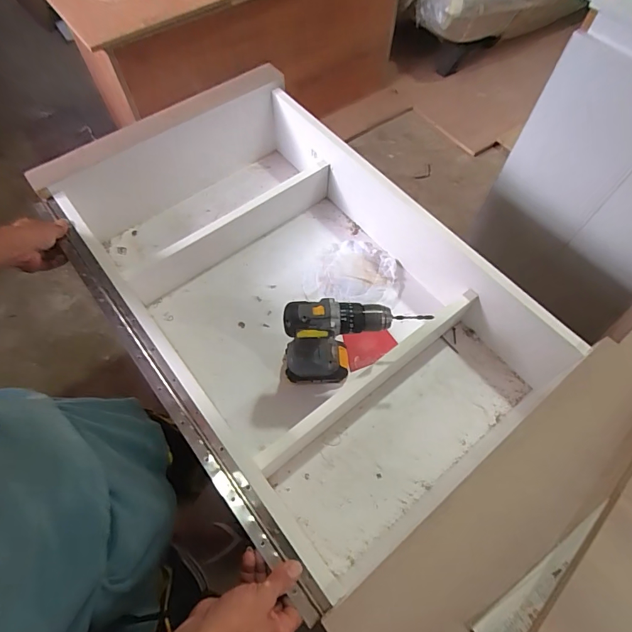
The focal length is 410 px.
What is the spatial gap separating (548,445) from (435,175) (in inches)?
57.31

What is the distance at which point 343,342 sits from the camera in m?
0.769

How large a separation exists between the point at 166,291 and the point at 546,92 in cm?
103.5

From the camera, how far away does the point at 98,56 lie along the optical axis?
121.4 cm

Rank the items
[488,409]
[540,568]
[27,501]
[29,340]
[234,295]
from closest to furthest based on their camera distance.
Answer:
1. [27,501]
2. [540,568]
3. [488,409]
4. [234,295]
5. [29,340]

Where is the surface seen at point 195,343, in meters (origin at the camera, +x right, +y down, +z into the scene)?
(-0.235, 0.055, 0.802)

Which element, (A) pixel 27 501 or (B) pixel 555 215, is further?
(B) pixel 555 215

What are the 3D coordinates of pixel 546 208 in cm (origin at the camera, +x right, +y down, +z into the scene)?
(66.6, -31.1, 118.4)

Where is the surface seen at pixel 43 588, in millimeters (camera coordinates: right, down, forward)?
(-199, 199, 299)

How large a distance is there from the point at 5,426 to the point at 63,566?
12.2 centimetres

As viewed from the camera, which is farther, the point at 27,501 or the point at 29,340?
the point at 29,340

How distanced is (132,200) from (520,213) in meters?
1.087

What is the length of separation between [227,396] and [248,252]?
31.8 cm

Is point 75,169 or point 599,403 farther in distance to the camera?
point 75,169

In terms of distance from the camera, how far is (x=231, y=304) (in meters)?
0.843

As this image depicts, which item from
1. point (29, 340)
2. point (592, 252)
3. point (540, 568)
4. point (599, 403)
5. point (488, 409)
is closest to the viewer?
point (540, 568)

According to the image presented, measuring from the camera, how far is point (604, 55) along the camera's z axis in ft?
2.930

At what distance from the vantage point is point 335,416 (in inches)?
29.04

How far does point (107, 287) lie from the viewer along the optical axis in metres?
0.681

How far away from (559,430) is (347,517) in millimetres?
344

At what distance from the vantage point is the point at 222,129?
0.889 meters

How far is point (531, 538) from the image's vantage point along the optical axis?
493 millimetres

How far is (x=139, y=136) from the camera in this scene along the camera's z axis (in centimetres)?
78.2
